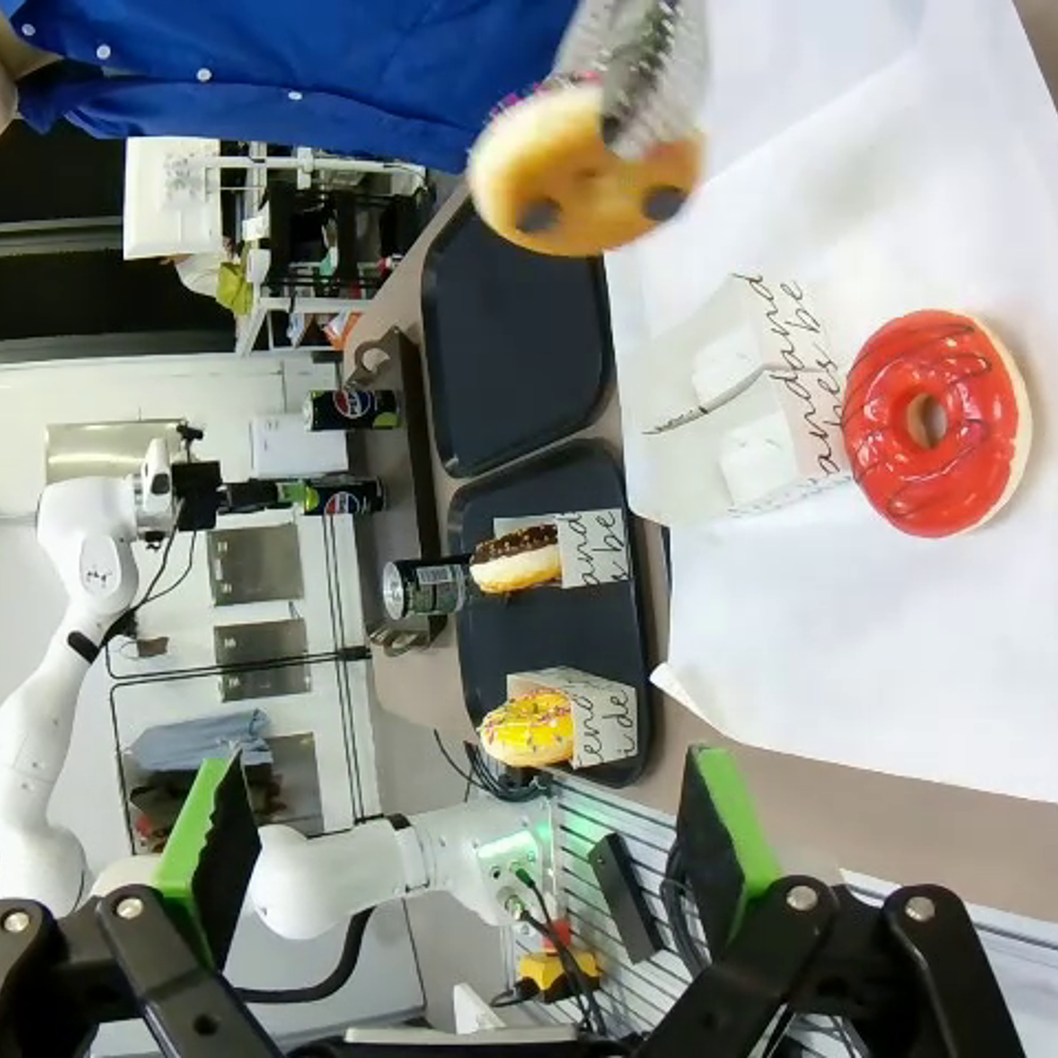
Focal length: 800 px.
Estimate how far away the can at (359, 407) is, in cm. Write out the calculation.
Real span ≈ 11.6 cm
Edges: (304, 409), (397, 406)
Apparent span = √((397 - 304)² + (409 - 406)²) = 93 px
Distance = focal length × real span / apparent span = 800 × 11.6 / 93 = 99.8 cm
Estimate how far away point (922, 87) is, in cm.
27.9
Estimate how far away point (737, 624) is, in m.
0.443
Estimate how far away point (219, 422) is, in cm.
434.7
